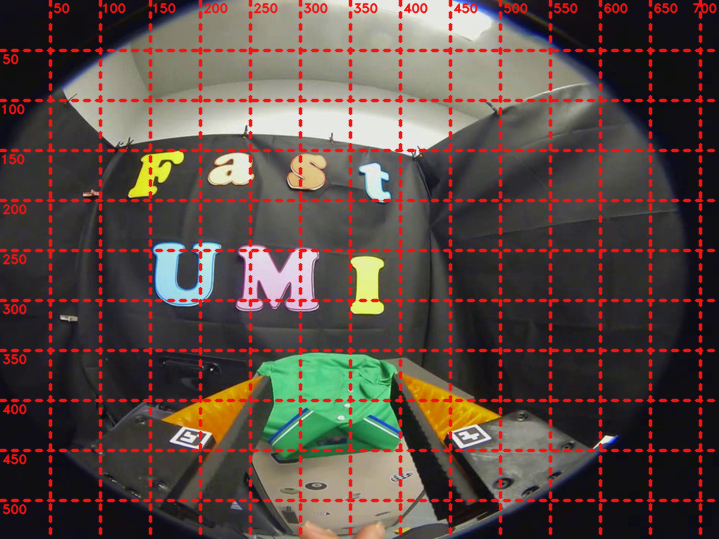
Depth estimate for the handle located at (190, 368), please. 18.6 in
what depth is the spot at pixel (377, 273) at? 44.3 in
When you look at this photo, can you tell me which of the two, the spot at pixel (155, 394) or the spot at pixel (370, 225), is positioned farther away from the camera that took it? the spot at pixel (370, 225)
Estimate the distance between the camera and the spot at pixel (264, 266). 38.3 in
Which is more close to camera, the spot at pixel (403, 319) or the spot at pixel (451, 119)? the spot at pixel (403, 319)
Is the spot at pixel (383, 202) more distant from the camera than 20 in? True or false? true
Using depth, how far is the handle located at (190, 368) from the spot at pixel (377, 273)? 34.3 in
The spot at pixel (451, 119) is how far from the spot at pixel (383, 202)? 58.6 in
